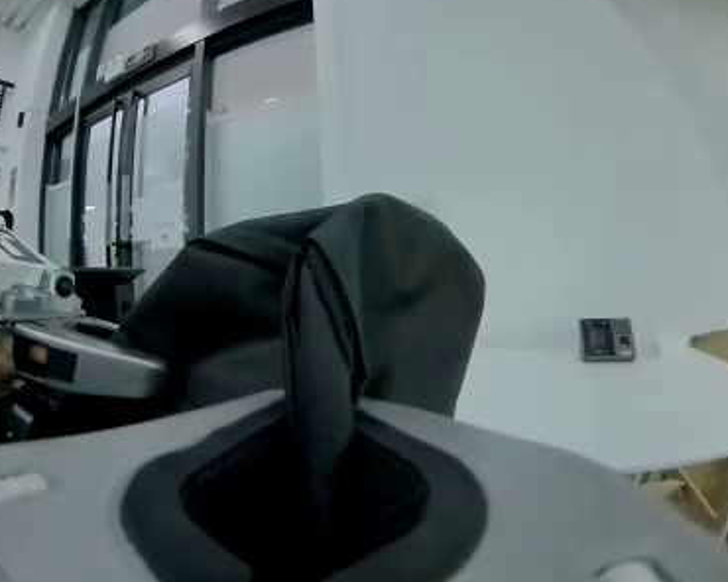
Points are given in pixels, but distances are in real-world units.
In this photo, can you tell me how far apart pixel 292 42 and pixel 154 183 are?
4.231ft

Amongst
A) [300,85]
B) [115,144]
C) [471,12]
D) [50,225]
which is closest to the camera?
[471,12]

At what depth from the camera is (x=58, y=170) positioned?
6.280 feet

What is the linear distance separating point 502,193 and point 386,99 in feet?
1.78

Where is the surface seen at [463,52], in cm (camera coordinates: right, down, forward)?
(41.6, -87.3, 91.2)

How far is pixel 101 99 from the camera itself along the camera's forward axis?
156.0cm

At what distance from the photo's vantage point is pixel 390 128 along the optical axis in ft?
3.29

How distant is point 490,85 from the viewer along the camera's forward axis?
0.92 m

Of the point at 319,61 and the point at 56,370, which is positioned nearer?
the point at 56,370

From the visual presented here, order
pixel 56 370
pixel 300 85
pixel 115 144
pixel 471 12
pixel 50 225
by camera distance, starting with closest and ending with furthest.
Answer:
pixel 56 370 < pixel 471 12 < pixel 300 85 < pixel 115 144 < pixel 50 225

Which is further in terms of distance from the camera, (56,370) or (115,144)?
(115,144)

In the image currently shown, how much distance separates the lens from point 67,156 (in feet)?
6.04

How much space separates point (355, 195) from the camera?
3.482ft

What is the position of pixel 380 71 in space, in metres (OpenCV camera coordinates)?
(0.096, -0.833, 0.973)

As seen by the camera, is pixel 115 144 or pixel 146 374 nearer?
pixel 146 374

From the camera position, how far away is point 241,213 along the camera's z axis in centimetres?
150.7

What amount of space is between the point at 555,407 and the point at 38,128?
14.723 feet

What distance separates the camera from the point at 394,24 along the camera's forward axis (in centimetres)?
92.9

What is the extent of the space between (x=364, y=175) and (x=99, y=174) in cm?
231.3

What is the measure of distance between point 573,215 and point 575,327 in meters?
0.38

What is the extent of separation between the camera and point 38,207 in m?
1.90

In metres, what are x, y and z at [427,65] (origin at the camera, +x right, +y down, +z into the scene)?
(0.275, -0.828, 0.942)

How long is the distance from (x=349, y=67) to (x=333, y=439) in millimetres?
1287
